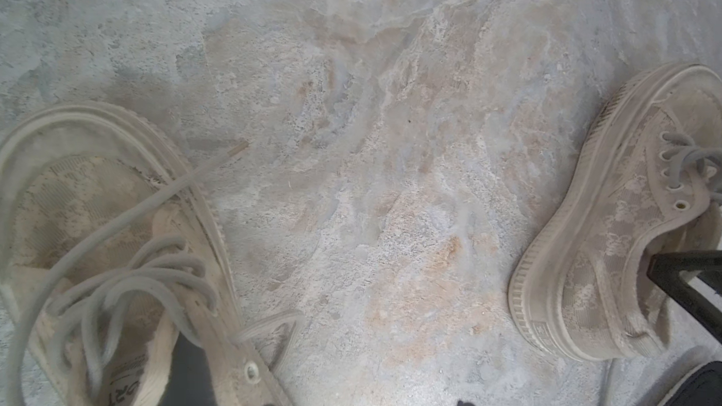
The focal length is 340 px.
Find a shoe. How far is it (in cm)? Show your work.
Pixel: (651, 189)
Opposite edges: (566, 356), (711, 70)
Size in the image = sqrt((711 - 566)^2 + (356 - 70)^2) = 321 px
Actual size: about 24.0 cm
Depth = focal length * actual size / size in the image = 340 * 24.0 / 321 = 25.4 cm
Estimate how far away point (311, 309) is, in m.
0.224
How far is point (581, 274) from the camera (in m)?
0.240
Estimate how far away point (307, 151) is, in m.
0.227
